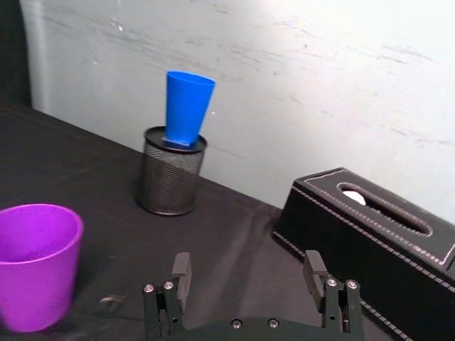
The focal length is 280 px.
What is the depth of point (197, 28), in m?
0.68
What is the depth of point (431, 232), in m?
0.31
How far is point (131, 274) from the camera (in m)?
0.28
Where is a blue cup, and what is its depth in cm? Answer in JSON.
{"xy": [190, 90], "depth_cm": 33.1}
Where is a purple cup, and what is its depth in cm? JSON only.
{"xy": [40, 234], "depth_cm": 22.5}
